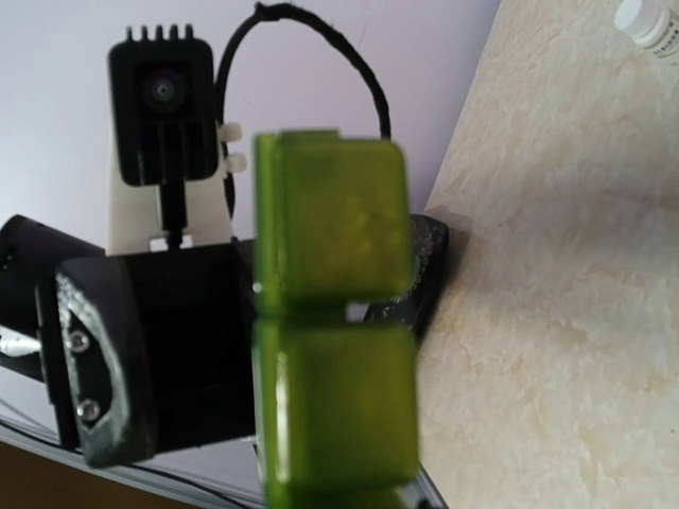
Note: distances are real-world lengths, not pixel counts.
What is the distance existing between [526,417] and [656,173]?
0.203 m

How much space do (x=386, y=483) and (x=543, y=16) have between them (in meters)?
0.670

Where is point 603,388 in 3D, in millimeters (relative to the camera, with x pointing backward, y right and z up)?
(-325, 175, -87)

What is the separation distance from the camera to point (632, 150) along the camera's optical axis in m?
0.373

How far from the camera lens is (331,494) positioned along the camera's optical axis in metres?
0.073

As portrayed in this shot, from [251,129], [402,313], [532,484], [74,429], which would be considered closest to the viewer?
[74,429]

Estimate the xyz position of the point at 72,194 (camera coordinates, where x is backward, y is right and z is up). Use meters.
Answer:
(-0.762, -0.392, 0.090)

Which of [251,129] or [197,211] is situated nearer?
[197,211]

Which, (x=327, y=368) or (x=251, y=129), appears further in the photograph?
(x=251, y=129)

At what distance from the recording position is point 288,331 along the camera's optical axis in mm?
76

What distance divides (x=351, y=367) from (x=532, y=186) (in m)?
0.481

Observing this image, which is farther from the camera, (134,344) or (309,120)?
(309,120)

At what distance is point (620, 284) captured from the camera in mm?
343

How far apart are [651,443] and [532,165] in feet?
1.052

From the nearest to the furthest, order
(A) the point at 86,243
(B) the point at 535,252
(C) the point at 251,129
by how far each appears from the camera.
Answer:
(A) the point at 86,243, (B) the point at 535,252, (C) the point at 251,129

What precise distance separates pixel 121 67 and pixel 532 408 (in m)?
0.362

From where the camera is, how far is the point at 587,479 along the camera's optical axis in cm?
30.6

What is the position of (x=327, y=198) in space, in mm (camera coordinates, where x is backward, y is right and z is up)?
(-80, -1, 8)

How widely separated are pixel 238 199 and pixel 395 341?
2.449 ft

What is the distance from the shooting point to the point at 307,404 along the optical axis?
7.3cm

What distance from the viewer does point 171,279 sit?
0.580 feet

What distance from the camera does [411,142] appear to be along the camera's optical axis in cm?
83.2

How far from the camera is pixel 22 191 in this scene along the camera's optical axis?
0.747m
